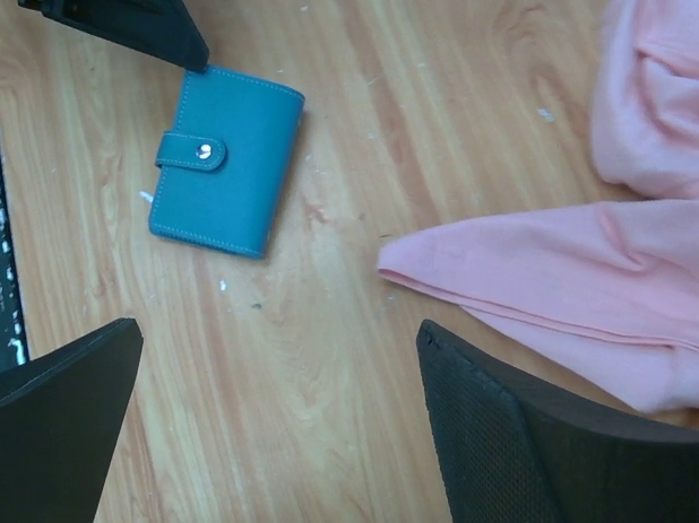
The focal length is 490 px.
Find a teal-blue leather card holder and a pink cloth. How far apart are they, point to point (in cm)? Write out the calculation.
Teal-blue leather card holder: pixel (224, 151), depth ≈ 28.5 cm
Pink cloth: pixel (627, 287), depth ≈ 25.5 cm
Offset across the image ≈ 23.1 cm
Depth offset = 28.5 − 25.5 = 3.0 cm
Straight-line distance = √(offset across the image² + depth offset²) = √(23.1² + 3.0²) = 23.3 cm
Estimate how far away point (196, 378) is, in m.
0.29
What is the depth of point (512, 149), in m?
0.29
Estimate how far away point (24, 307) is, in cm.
32.2
